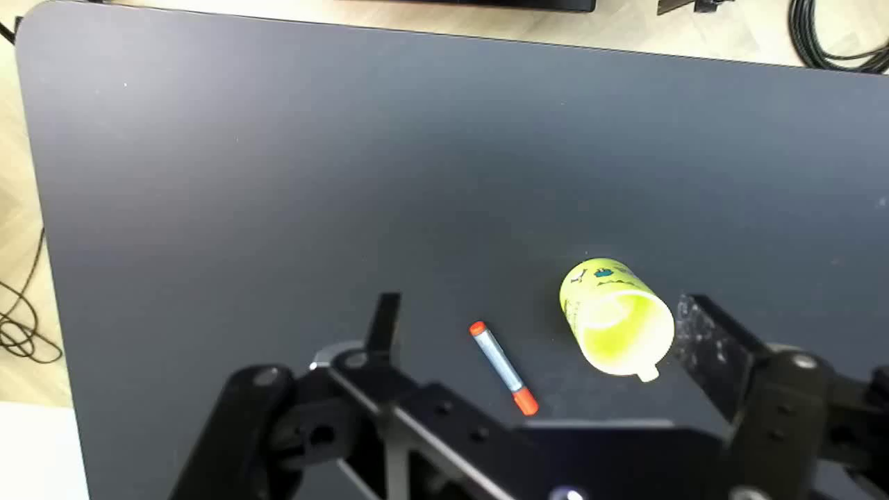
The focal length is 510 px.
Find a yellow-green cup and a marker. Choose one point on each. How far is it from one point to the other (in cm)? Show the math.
Yellow-green cup: at (619, 317), depth ≈ 54.2 cm
Marker: at (483, 335), depth ≈ 55.7 cm
Gap in the image plane ≈ 14.5 cm
Depth gap = 55.7 - 54.2 = 1.5 cm
Straight-line distance = sqrt(gap in the image plane^2 + depth gap^2) = sqrt(14.5^2 + 1.5^2) = 14.6 cm
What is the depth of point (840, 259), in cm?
54.7
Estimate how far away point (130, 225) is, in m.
0.538
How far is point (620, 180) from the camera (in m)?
0.521
